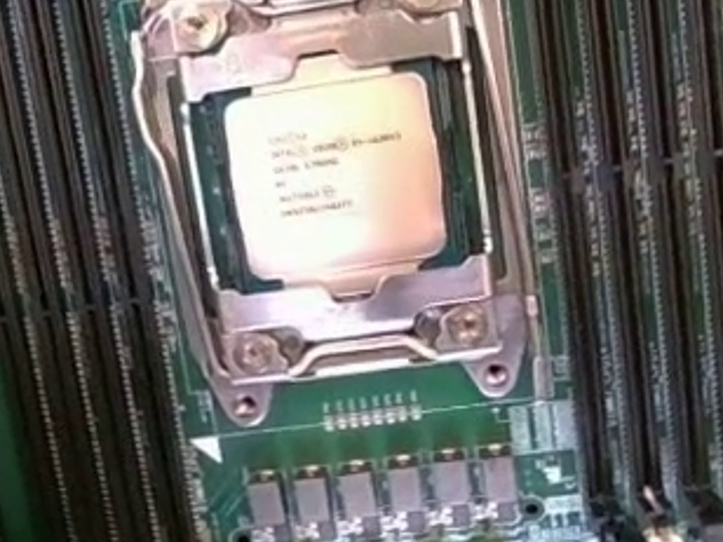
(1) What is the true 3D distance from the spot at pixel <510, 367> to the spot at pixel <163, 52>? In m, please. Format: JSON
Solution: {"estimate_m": 0.100}
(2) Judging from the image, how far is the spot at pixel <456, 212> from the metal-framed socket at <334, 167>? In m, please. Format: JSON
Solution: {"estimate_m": 0.027}
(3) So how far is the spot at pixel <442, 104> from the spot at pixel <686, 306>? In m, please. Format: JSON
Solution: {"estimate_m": 0.066}
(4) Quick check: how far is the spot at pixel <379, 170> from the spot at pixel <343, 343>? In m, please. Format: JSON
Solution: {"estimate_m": 0.038}
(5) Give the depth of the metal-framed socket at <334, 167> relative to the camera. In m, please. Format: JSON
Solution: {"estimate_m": 0.192}
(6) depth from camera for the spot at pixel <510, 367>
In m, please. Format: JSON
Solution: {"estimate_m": 0.202}
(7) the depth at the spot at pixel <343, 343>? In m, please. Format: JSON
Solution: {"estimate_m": 0.198}
